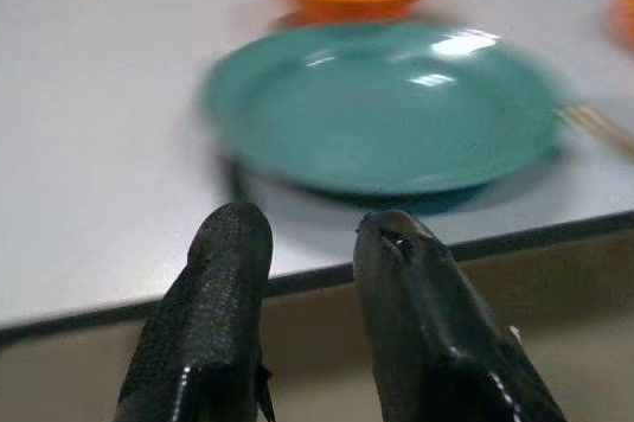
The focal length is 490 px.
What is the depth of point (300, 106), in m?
0.347
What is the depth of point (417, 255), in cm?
7.4
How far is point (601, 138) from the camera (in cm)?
31.1
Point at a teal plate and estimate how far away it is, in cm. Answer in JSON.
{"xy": [386, 110], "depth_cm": 34.0}
